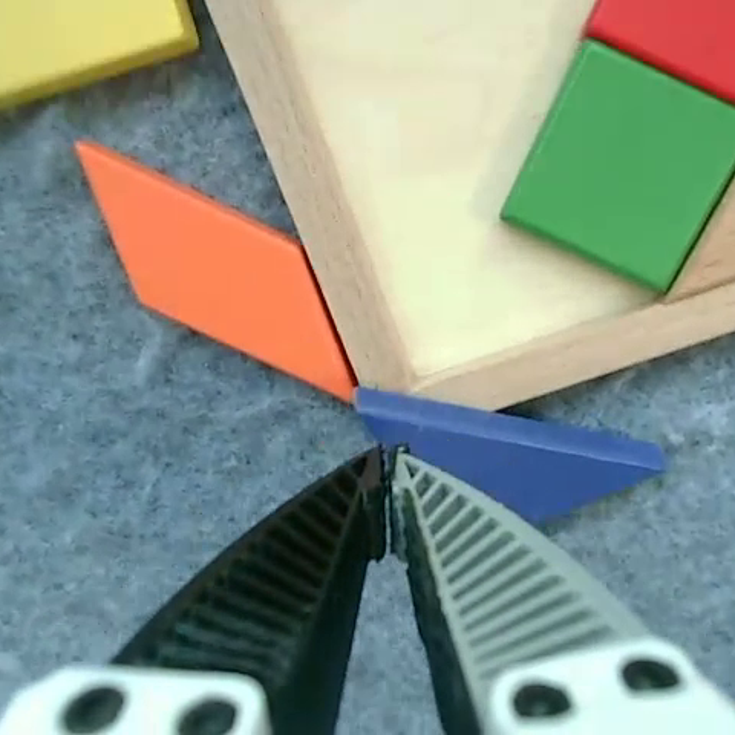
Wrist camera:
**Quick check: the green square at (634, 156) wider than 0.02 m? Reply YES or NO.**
YES

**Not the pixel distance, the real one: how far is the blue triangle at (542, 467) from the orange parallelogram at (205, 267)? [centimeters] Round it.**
8 cm

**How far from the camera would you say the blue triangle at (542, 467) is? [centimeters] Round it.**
14 cm

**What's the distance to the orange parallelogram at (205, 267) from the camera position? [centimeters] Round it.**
14 cm

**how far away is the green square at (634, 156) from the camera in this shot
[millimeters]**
128 mm

